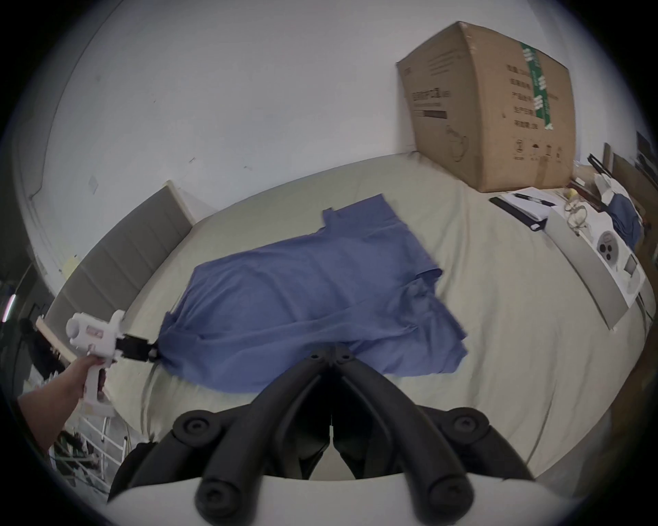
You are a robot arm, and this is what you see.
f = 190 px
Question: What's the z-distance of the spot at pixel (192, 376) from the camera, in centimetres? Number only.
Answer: 25.5

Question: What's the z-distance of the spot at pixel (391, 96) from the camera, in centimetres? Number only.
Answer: 69.9

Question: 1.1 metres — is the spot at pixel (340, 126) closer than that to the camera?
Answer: Yes.

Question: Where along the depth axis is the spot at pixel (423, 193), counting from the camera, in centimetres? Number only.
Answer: 48.7

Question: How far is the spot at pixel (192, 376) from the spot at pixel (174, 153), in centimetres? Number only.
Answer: 132.0

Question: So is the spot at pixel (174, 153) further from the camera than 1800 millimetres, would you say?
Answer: No.

